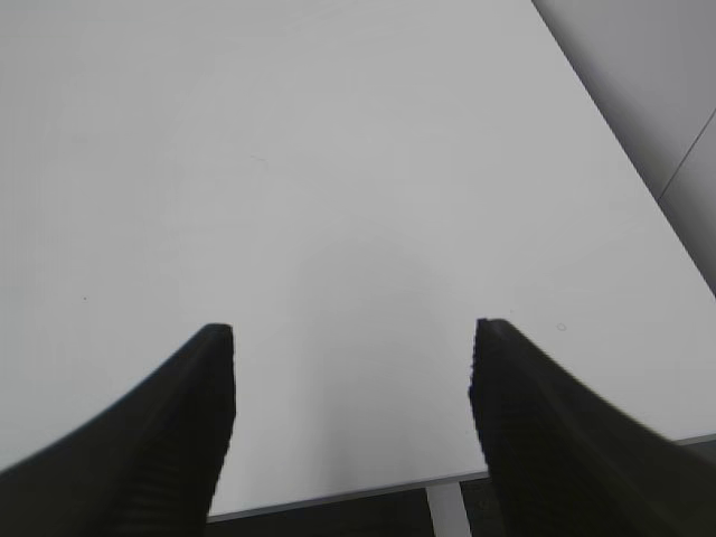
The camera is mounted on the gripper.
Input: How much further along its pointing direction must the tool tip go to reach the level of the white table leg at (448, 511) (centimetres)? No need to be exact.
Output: 13cm ahead.
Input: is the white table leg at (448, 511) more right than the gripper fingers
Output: Yes.
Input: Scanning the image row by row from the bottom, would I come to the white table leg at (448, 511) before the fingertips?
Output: Yes.
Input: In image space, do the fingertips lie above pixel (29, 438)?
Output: Yes.
